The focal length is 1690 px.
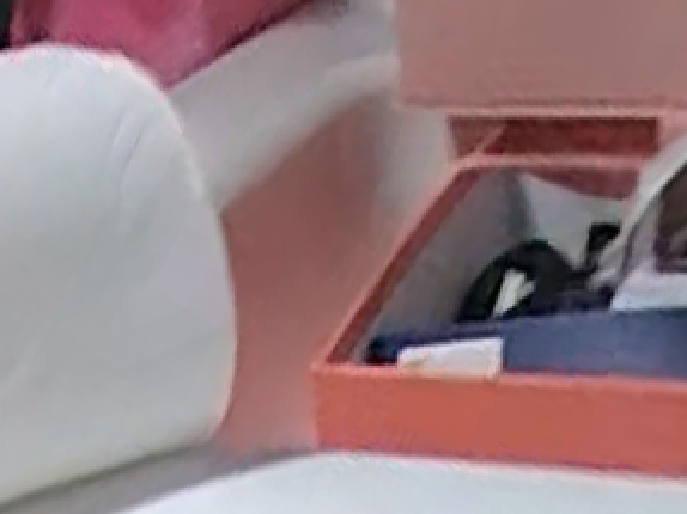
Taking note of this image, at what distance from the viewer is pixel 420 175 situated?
725 mm

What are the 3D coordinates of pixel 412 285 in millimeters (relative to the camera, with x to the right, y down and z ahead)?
(31, 13, 776)

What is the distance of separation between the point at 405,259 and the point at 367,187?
40 millimetres

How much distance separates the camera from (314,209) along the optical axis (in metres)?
0.765

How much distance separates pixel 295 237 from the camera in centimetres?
77.9

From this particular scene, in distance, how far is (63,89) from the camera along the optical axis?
14.71 inches

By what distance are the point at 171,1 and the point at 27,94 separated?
42.5 cm

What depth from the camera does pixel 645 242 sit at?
606mm

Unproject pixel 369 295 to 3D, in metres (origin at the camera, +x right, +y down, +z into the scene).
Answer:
(0.012, 0.017, 0.779)

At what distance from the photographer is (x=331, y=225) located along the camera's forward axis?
770mm

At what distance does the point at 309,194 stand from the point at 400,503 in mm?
361

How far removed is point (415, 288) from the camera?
2.542 ft

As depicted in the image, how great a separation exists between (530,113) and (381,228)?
0.084m

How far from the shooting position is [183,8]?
2.594ft

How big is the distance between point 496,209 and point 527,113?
0.042 metres

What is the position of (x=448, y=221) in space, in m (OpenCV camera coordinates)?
(0.045, -0.015, 0.740)

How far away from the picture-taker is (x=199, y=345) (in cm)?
35.3
